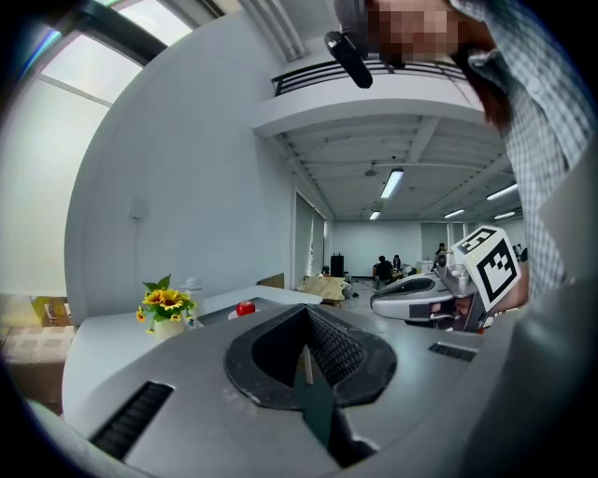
extra camera distance point [311, 241] compared to point [425, 172]: 5.8 feet
point-to-point distance point [413, 169]–point [425, 172]: 1.0 feet
point [412, 294] z-depth: 0.5 feet
far object point [407, 229] vs point [394, 202]: point [407, 229]
real distance point [311, 241] to point [316, 166]: 6.4 feet
distance from point [412, 294] to point [407, 229]: 18.4 feet
depth reading for point [316, 166]: 7.8 feet
